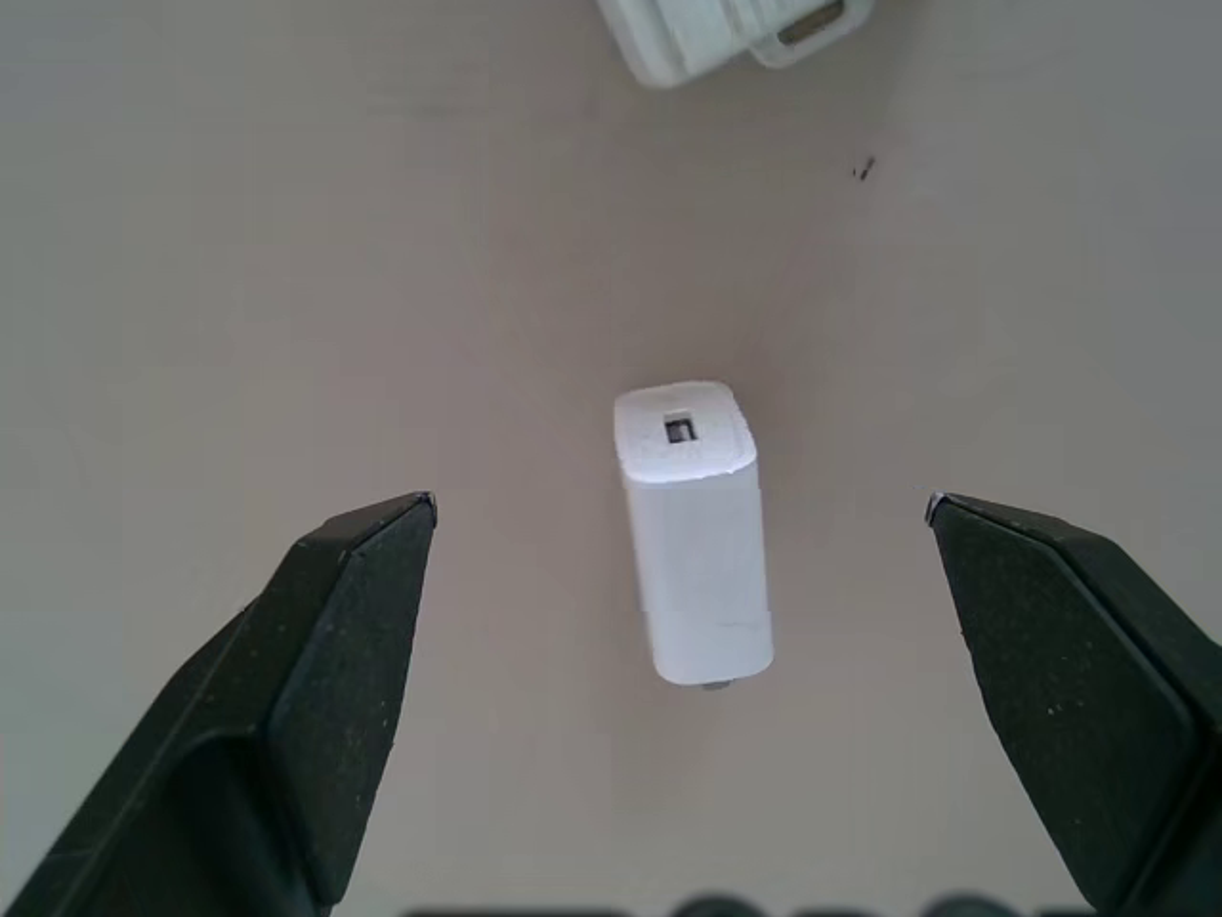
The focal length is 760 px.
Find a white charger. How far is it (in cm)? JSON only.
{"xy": [684, 447], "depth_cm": 13.3}
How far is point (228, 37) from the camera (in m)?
0.124
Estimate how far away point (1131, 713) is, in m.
0.064
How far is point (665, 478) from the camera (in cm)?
12.9
